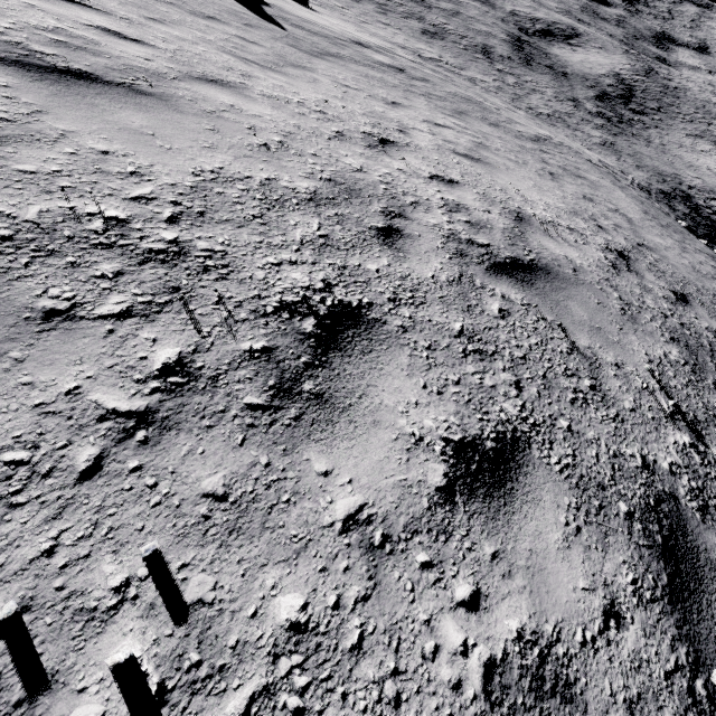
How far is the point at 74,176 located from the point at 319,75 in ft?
23.6

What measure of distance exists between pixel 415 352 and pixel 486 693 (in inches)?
57.6

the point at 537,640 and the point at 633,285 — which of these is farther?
the point at 633,285

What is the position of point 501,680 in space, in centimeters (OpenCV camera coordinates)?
(48, 108, 120)

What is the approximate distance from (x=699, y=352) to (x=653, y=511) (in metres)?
3.21

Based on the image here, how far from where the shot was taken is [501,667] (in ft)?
4.01

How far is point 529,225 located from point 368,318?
3.73 meters

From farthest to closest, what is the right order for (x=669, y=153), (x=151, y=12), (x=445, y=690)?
(x=669, y=153)
(x=151, y=12)
(x=445, y=690)

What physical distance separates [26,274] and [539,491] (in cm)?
254

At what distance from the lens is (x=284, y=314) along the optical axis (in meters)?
1.91

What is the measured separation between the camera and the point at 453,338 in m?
2.35

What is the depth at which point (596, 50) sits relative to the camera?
206ft

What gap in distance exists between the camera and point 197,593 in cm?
104

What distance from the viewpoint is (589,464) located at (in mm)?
2059

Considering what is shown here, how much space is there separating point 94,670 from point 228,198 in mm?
2466

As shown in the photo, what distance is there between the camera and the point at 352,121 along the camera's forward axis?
5.23m

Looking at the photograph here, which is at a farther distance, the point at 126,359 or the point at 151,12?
the point at 151,12

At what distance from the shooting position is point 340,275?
2340 mm

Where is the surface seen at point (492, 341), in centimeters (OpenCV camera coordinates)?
(94, -11, 250)

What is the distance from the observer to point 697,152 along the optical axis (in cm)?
4728

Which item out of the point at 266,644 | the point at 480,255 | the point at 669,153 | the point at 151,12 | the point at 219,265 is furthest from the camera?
the point at 669,153

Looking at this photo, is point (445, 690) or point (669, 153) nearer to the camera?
point (445, 690)

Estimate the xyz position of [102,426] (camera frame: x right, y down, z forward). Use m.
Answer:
(-0.88, 0.24, 1.23)
